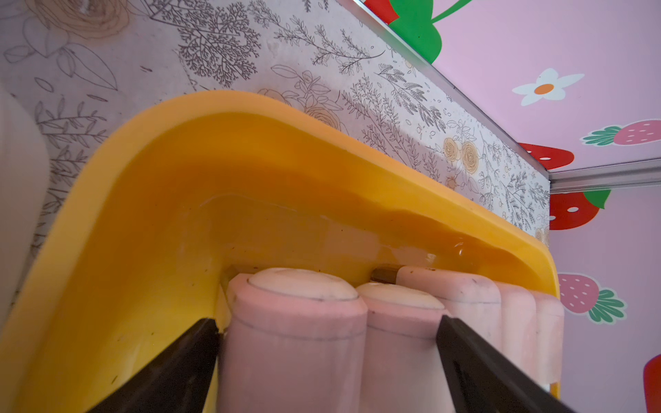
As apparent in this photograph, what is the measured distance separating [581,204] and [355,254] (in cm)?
53.8

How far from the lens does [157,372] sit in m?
0.066

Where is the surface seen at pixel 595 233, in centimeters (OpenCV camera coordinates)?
(49.4, 5.4, 42.4)

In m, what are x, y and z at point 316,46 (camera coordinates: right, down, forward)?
(-0.008, -0.118, 0.189)

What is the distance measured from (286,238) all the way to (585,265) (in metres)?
0.577

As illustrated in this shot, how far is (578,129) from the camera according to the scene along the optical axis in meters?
0.349

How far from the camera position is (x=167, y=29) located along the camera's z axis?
137 mm

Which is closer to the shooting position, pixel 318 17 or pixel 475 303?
pixel 475 303

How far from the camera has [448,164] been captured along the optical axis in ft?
0.889

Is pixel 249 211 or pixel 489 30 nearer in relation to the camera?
pixel 249 211

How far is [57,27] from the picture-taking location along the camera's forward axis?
113mm

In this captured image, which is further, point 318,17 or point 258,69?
point 318,17

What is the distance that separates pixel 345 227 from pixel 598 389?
0.536 meters

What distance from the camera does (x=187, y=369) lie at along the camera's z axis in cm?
7.4

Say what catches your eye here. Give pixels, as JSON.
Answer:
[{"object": "yellow tray", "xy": [107, 200]}]

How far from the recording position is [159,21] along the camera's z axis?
135 mm

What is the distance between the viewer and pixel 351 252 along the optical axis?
188mm

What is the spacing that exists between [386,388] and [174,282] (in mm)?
117
